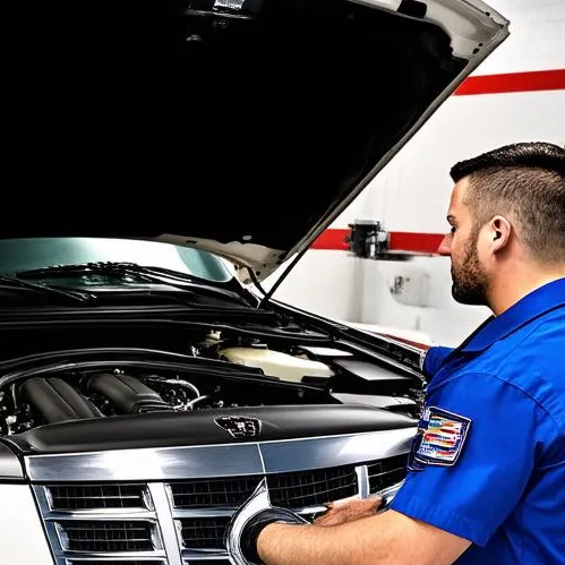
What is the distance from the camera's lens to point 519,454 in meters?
1.80

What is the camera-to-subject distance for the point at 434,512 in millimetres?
1805

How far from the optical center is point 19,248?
368 centimetres

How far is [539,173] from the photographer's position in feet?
6.45

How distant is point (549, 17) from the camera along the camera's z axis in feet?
26.2

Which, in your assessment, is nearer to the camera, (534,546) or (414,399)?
(534,546)

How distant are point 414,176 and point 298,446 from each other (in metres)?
7.22

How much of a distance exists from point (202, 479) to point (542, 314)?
26.7 inches

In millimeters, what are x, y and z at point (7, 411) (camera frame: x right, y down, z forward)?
(-636, 297, 2532)

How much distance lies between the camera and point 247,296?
3.97m

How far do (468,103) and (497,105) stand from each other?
1.11 ft

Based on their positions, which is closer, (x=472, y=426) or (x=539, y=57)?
(x=472, y=426)

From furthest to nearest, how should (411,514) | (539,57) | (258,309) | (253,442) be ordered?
(539,57)
(258,309)
(253,442)
(411,514)

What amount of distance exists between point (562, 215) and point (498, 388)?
34 cm

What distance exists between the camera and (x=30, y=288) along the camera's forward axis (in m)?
3.39

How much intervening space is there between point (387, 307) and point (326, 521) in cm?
711

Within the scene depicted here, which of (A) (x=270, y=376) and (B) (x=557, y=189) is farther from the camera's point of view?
(A) (x=270, y=376)

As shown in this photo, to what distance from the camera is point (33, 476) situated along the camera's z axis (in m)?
1.98

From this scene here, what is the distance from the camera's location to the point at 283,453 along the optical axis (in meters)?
2.18

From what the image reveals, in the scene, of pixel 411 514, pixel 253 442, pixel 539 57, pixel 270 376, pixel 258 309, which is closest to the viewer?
pixel 411 514

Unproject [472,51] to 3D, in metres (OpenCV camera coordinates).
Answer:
(0.52, -0.63, 3.24)

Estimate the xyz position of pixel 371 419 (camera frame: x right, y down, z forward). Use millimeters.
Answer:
(193, 297, 2432)

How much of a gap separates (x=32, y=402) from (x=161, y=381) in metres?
0.39
